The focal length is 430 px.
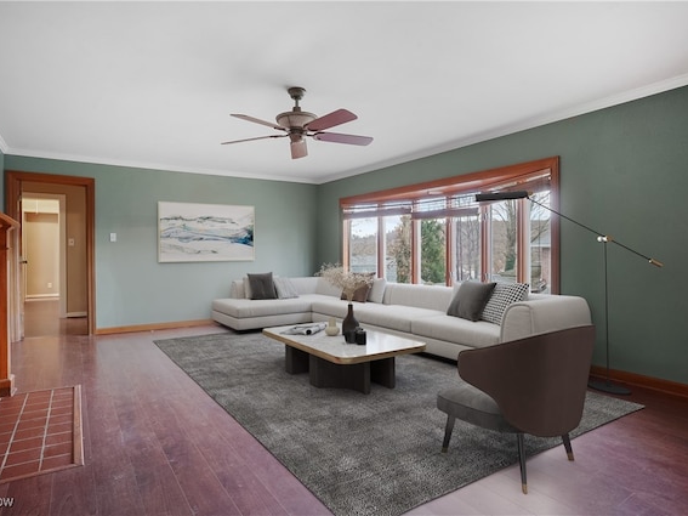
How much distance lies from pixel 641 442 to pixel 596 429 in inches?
9.7

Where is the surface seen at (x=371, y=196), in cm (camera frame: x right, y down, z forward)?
(43, -97, 676)

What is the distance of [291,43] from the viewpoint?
2740 millimetres

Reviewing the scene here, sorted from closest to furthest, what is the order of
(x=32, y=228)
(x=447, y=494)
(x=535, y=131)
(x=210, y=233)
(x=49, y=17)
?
(x=447, y=494)
(x=49, y=17)
(x=535, y=131)
(x=210, y=233)
(x=32, y=228)

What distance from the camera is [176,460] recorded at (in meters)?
2.33

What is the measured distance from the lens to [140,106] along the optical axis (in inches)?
152

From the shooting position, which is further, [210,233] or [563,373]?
[210,233]

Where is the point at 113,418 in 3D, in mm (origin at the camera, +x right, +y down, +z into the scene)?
(-1582, 1099, 2920)

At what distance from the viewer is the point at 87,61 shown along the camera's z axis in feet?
9.67

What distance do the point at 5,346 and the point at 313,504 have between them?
3014 millimetres

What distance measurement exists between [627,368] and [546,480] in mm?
2206

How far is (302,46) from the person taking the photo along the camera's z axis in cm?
279

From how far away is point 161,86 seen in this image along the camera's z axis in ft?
11.2

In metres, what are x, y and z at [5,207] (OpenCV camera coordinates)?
(-4.22, -0.64, 5.28)

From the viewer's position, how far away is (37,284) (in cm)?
1037

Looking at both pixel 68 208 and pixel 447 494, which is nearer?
pixel 447 494

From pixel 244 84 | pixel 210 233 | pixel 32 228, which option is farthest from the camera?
pixel 32 228

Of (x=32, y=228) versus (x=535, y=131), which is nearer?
(x=535, y=131)

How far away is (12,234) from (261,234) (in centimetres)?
345

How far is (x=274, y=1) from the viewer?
2.29m

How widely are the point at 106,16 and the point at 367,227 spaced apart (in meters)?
5.18

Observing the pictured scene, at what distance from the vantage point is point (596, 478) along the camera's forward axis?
2164mm

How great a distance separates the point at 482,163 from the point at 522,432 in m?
3.63
